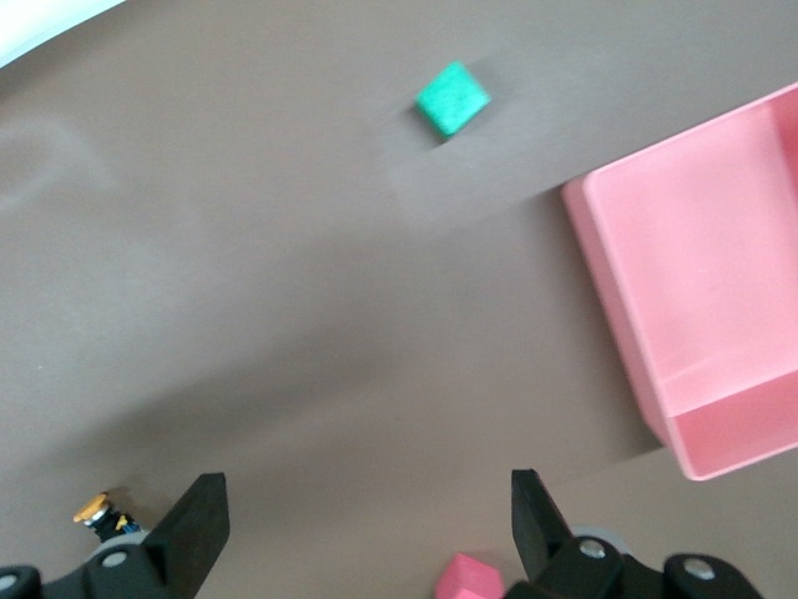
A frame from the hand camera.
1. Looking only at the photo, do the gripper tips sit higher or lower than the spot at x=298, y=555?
higher
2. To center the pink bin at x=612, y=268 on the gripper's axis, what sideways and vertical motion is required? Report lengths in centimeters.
right by 20.7 cm / up by 5.7 cm
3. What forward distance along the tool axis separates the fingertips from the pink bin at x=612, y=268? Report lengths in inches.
11.2 in
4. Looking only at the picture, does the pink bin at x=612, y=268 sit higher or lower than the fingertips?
higher
